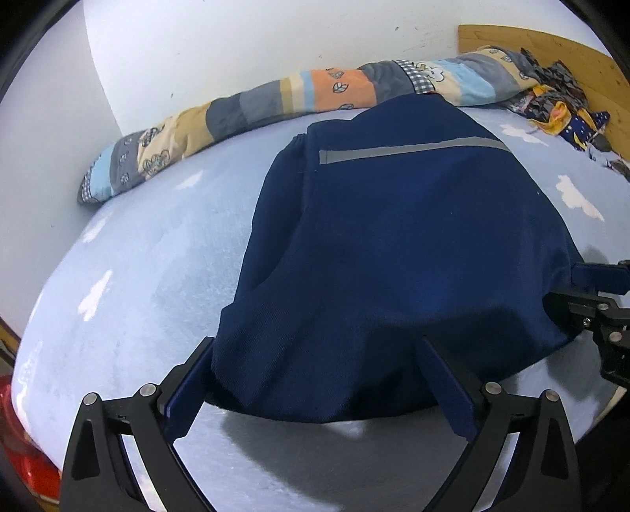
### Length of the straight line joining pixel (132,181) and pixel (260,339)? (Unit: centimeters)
87.7 centimeters

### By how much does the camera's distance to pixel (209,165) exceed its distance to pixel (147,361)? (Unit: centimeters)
32.4 centimeters

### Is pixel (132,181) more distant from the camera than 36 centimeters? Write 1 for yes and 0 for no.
1

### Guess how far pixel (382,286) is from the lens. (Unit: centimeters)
12.1 centimeters

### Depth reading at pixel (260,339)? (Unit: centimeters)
10.5 centimeters

